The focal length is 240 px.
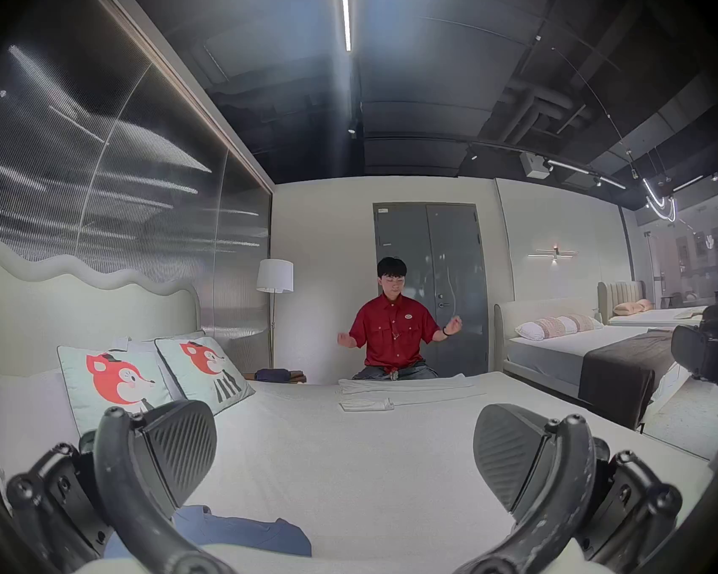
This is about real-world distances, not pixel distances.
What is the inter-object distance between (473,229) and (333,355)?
2460 mm

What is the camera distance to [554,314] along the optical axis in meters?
2.560

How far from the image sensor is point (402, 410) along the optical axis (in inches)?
35.69

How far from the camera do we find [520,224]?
295.2 cm

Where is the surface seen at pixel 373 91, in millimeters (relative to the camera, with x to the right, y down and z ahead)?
(152, -1711, 1659)

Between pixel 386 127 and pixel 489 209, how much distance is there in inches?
72.78

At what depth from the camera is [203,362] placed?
0.903 m

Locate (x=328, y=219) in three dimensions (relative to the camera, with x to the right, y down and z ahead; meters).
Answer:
(-0.387, -0.885, 3.067)

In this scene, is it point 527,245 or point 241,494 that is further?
point 527,245

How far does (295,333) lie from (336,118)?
3012 mm

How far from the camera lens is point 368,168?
2.996 meters

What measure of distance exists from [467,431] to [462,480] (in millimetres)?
271

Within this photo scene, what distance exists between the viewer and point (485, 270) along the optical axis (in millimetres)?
2935

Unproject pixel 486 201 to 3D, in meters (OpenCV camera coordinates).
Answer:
(1.831, -1.230, 3.028)

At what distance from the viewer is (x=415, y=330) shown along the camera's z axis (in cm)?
158.1

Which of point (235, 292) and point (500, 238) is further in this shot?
point (500, 238)

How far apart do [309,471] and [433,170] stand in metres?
3.460

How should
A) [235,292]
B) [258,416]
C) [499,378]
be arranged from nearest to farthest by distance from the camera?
[258,416], [499,378], [235,292]

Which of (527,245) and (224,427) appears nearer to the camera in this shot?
(224,427)

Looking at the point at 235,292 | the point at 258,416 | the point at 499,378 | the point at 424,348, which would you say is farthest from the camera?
the point at 424,348

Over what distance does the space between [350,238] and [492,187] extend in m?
2.254

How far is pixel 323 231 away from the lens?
3.047 m

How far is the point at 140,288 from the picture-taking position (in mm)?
911
